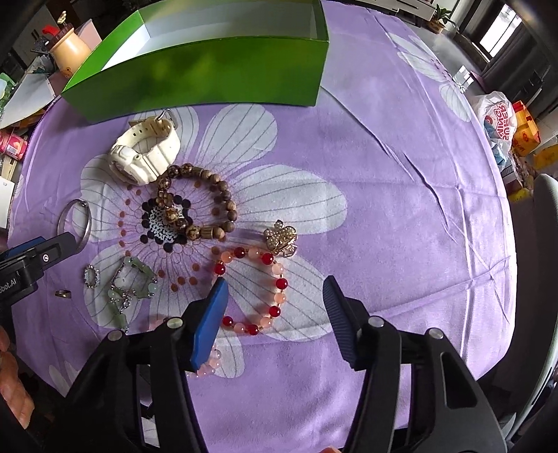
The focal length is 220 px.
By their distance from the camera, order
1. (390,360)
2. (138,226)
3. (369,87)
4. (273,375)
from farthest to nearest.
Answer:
1. (369,87)
2. (138,226)
3. (273,375)
4. (390,360)

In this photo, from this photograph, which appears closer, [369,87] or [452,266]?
[452,266]

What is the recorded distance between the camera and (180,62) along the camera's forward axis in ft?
0.39

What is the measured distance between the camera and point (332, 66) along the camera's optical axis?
7.32 inches

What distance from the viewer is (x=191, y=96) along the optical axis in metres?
0.16

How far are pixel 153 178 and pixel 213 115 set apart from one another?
78mm

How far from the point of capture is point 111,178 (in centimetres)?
15.8

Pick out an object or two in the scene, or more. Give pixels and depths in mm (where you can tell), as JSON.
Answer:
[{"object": "wooden bead bracelet", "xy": [227, 194]}, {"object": "cream watch", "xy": [146, 153], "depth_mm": 126}, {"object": "pale pink bracelet", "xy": [209, 362]}, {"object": "gold charm", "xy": [280, 239], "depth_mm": 138}, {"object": "jade bracelet", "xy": [132, 285]}]

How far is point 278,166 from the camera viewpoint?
6.30 inches

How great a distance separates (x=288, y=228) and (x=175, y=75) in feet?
0.51

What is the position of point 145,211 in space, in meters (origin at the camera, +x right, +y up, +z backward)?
(-0.107, 0.012, -0.153)

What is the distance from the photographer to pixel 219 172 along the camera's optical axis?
158 millimetres

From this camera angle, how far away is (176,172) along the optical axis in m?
0.15

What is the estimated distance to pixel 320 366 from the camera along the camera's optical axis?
0.430 ft

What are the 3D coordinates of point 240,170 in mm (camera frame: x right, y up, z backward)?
(-27, 43, -159)

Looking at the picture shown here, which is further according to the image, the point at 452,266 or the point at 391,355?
the point at 452,266

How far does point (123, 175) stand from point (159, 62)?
3.89 inches

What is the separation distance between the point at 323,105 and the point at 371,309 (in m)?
0.18
